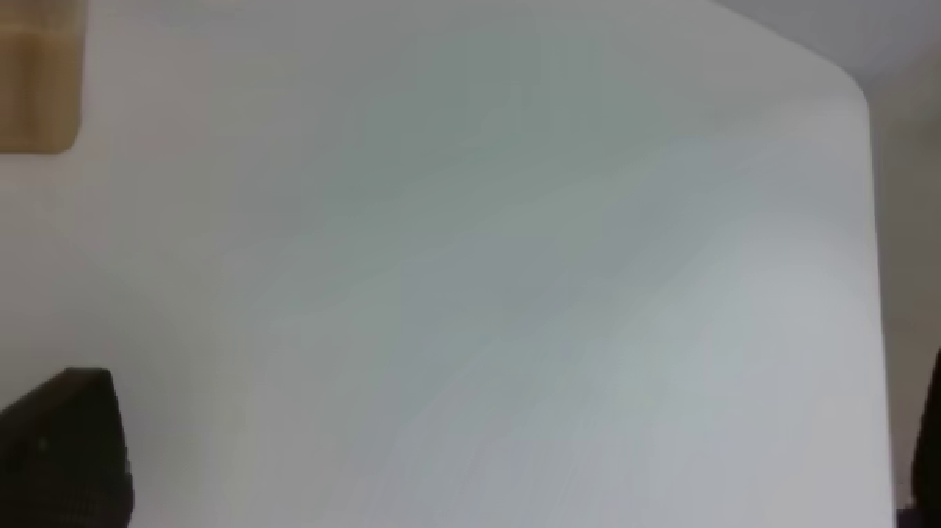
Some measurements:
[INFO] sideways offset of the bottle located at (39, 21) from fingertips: 14 cm left
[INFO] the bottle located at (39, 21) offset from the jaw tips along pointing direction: 19 cm
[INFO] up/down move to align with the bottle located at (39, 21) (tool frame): 2 cm up
